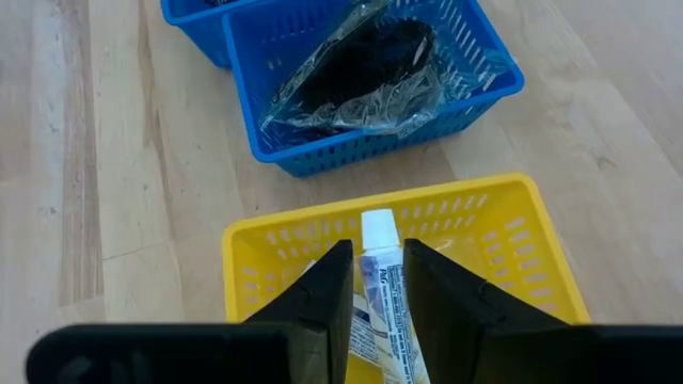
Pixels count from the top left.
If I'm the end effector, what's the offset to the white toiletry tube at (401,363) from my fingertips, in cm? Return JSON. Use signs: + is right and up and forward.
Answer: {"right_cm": 1.4, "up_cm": -5.9, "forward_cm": 1.2}
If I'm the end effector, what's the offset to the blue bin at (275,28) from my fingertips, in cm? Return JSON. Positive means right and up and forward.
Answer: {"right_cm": -5.6, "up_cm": 7.9, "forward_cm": 15.9}
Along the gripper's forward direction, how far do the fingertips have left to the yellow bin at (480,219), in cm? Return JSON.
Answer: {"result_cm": 8.3}
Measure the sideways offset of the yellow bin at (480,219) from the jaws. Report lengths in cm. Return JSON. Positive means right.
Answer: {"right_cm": 6.7}
